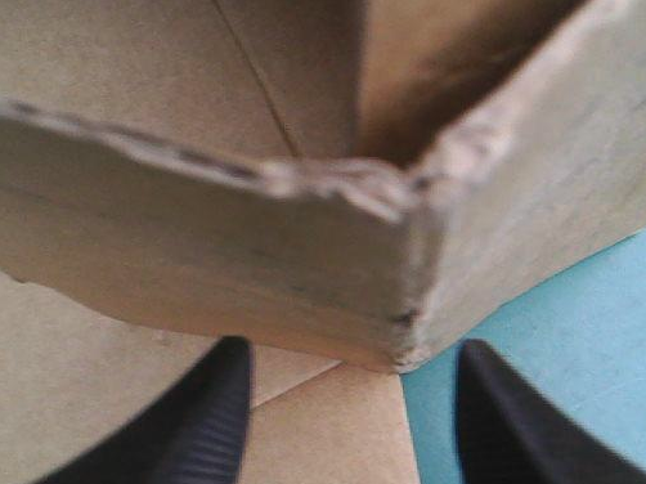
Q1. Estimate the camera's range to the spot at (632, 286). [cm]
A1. Approx. 22.3 centimeters.

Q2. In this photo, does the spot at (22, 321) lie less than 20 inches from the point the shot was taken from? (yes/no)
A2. Yes.

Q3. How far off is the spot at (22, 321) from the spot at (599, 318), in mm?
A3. Approx. 201 millimeters.

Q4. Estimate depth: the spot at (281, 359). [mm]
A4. Approx. 219 millimeters.

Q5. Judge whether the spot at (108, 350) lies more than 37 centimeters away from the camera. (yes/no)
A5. No.

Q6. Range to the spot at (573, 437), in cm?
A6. Approx. 8.6 centimeters.

